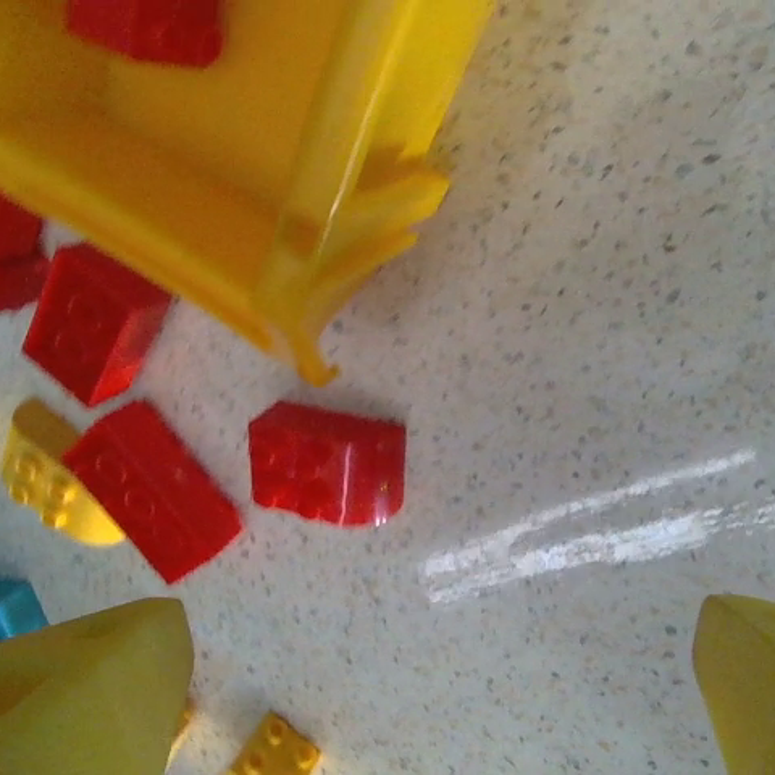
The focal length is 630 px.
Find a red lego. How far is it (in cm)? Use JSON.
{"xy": [326, 465], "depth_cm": 19.6}
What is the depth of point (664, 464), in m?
0.18
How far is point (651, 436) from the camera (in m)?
0.18
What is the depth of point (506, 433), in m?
0.20
